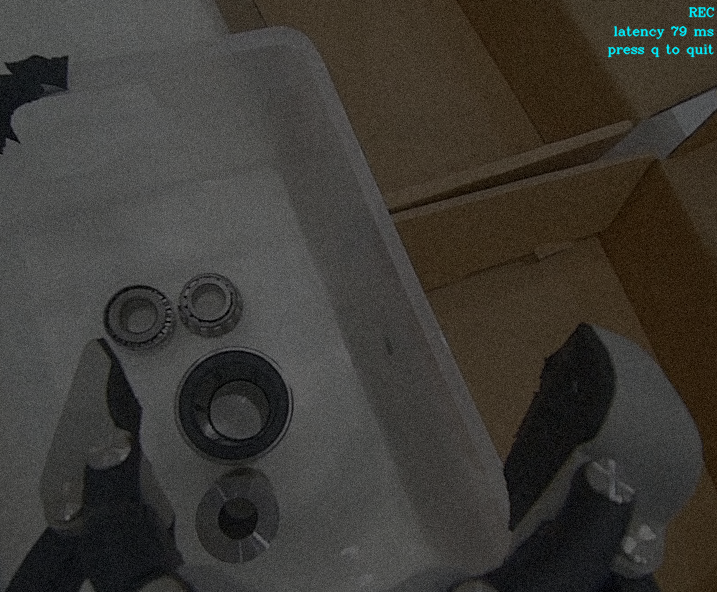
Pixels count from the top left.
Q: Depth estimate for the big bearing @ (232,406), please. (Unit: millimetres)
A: Approximately 200mm.
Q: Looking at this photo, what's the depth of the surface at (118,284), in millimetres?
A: Its depth is about 252mm.
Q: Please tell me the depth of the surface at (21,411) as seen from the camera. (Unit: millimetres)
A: Its depth is about 217mm.
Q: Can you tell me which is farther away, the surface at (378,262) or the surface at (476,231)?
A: The surface at (476,231) is more distant.
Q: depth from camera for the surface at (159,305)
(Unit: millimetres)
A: 239mm or so.
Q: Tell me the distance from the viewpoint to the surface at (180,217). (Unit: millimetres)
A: Depth: 273mm.
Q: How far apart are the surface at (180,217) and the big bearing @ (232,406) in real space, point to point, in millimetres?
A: Roughly 138mm in a straight line.
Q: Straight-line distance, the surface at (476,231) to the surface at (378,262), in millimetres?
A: It comes to 85mm.
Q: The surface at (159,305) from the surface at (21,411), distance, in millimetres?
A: My estimate is 93mm.
